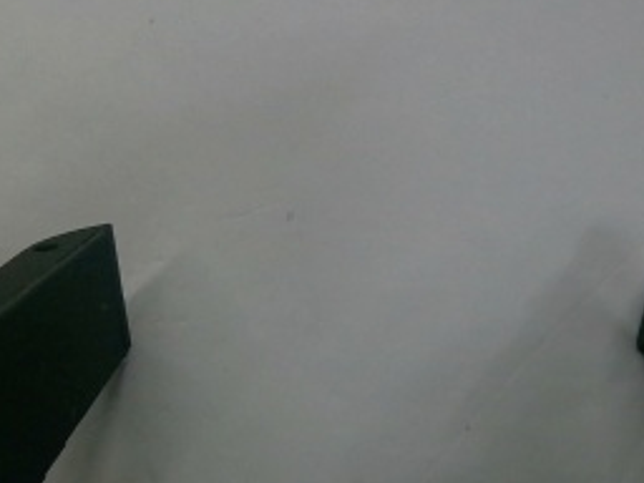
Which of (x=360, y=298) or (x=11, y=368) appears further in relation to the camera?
(x=360, y=298)

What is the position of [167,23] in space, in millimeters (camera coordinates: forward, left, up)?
(131, 36, 51)

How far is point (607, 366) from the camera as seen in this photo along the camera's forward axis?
0.091m

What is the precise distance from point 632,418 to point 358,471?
0.047 metres

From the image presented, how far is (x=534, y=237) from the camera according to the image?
10.3 centimetres

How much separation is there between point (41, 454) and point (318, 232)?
0.058 meters

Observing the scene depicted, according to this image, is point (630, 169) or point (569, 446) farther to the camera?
point (630, 169)

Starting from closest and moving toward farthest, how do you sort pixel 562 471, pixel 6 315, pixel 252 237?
pixel 6 315 → pixel 562 471 → pixel 252 237

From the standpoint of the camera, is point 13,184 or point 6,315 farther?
point 13,184

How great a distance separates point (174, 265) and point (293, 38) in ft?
0.199

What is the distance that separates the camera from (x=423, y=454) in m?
0.086

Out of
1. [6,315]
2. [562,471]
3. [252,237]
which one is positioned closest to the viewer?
[6,315]

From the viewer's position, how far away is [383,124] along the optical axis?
0.116 meters

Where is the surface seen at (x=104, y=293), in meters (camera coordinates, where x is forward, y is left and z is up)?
(0.081, 0.032, -0.008)

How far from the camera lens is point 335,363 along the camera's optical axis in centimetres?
9.3

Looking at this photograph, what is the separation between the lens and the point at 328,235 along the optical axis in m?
0.105

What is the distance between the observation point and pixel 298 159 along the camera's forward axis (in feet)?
0.370

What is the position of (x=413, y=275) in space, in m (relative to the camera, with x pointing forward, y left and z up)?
(0.100, -0.017, -0.006)

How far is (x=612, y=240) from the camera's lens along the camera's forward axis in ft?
0.335

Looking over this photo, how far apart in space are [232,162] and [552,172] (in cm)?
6.5

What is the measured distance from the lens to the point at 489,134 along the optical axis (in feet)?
0.376

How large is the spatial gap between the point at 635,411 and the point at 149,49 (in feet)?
0.405

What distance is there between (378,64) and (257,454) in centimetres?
8.6
